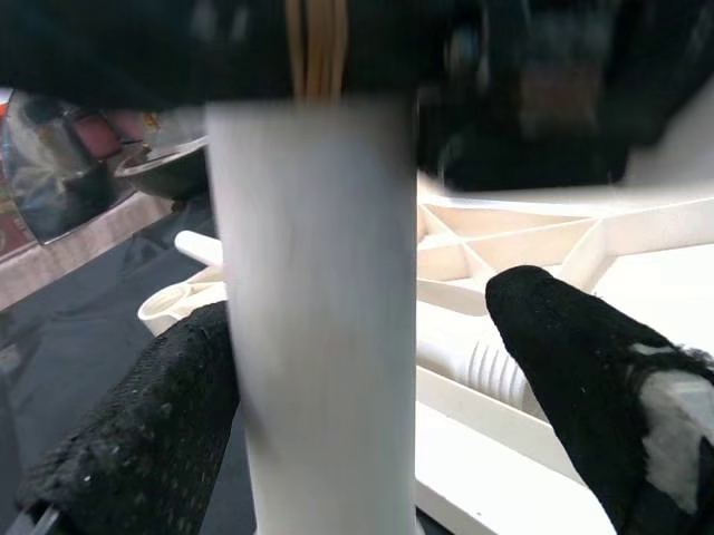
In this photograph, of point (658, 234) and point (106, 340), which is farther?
point (106, 340)

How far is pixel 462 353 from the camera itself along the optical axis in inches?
9.29

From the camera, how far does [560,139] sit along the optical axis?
60 millimetres

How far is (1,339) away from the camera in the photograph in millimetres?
590

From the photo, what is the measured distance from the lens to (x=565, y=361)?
0.249 ft

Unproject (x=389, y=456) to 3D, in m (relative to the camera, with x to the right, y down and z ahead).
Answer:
(0.006, 0.040, 0.095)

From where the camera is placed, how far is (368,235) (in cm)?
7.6

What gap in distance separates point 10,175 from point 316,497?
1116 mm

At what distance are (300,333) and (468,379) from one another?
6.84 inches

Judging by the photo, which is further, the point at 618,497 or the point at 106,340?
the point at 106,340

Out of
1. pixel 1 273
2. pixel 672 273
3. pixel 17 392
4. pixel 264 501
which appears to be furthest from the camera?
pixel 1 273

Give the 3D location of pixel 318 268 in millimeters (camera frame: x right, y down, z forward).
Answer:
(-7, 0, 75)

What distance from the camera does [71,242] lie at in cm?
99.6

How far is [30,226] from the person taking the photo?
95.4cm

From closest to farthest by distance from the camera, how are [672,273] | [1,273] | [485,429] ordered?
[485,429] < [672,273] < [1,273]

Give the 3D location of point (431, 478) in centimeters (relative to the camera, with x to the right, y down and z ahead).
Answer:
(3.3, 10.0, 21.5)

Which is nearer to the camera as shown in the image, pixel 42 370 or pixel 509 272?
pixel 509 272

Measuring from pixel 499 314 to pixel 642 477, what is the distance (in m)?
0.045

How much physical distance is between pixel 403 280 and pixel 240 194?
1.30 inches

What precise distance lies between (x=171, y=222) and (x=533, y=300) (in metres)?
0.754

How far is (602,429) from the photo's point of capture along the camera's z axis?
0.067 meters

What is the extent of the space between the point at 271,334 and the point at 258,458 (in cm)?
3.3

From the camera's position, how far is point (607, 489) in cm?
6.7
